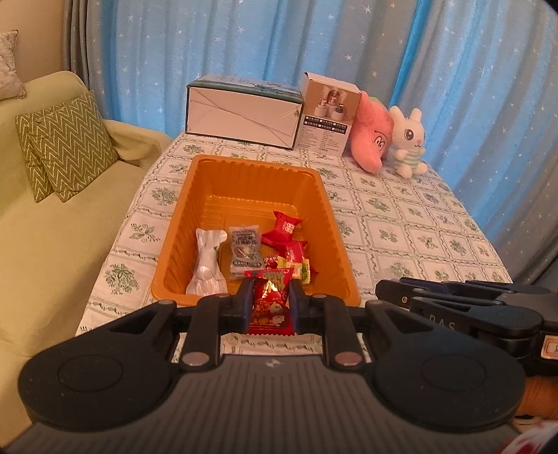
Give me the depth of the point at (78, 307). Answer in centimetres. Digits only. 61.0
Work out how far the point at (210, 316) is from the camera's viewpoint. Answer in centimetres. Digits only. 8.3
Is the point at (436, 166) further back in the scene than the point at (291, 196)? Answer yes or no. Yes.
